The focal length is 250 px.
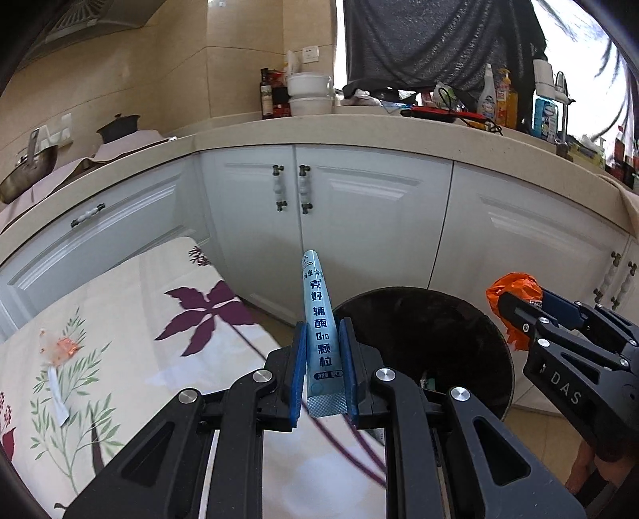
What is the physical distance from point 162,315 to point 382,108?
0.970 metres

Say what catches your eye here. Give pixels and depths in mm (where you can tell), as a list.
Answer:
- long light-blue sachet (319,319): 121 mm
- black trash bin (459,319): 333 mm
- white sachet (57,399)
- clear orange-printed wrapper (60,345)
- floral tablecloth (159,359): 187 mm

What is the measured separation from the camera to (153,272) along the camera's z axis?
308 millimetres

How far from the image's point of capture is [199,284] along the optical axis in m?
0.282

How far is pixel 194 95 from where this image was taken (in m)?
0.685

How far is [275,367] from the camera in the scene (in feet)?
0.282

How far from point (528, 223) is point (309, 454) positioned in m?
0.474

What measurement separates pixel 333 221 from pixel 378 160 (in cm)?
18.4

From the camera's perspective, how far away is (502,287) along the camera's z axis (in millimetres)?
153

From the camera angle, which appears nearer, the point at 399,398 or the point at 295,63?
the point at 399,398

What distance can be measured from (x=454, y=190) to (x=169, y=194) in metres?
0.770

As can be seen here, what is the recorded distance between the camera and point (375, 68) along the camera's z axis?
0.766 meters

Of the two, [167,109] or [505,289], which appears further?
[167,109]

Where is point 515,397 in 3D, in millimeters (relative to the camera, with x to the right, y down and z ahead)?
(554, 373, 465)

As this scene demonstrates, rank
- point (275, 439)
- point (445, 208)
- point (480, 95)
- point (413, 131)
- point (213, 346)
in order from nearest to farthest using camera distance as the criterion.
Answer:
point (275, 439) < point (213, 346) < point (413, 131) < point (445, 208) < point (480, 95)

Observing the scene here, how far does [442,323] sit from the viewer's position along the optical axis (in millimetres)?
357

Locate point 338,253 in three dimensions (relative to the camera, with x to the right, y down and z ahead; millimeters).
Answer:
(39, -36, 608)

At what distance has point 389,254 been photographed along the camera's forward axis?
53.2cm
